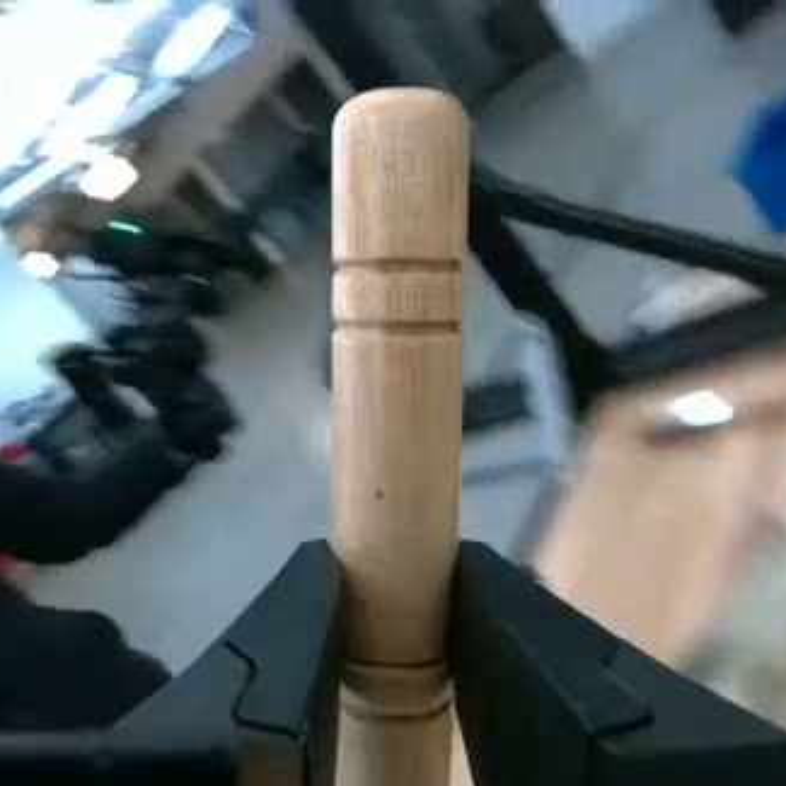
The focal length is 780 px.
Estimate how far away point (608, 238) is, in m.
0.630
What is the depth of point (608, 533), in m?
0.587
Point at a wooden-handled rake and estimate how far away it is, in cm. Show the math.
Location: (395, 363)
Edge pixels: (332, 478), (460, 479)
Size in the image = sqrt((460 - 332)**2 + (479 - 478)**2) = 128 px
Real size ~ 1.6 cm
Distance from the camera = focal length * real size / size in the image = 780 * 1.6 / 128 = 9.8 cm
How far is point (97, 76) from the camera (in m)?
4.466
